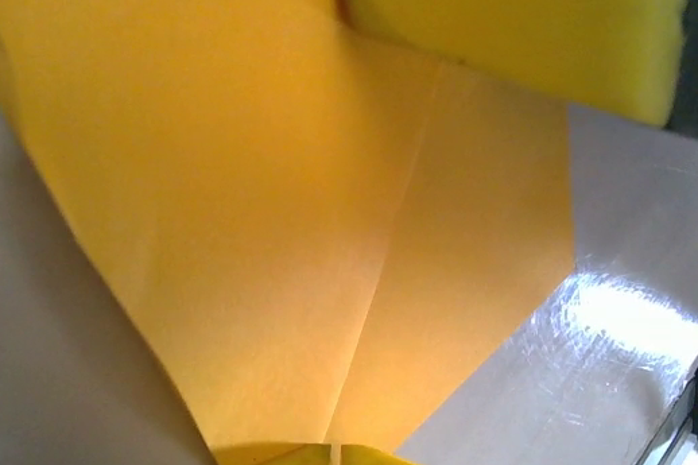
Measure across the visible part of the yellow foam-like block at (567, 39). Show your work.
Real span: about 3.3 cm
Edge pixels: (387, 39), (683, 39)
Span in the image = 683 - 387 = 296 px
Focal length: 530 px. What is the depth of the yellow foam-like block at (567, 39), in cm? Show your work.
Distance from the camera = focal length * real span / span in the image = 530 * 3.3 / 296 = 5.9 cm
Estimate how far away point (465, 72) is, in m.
0.091
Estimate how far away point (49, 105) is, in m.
0.053
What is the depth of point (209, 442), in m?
0.077
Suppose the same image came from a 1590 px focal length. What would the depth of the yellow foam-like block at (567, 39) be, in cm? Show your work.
Distance from the camera = focal length * real span / span in the image = 1590 * 3.3 / 296 = 17.7 cm
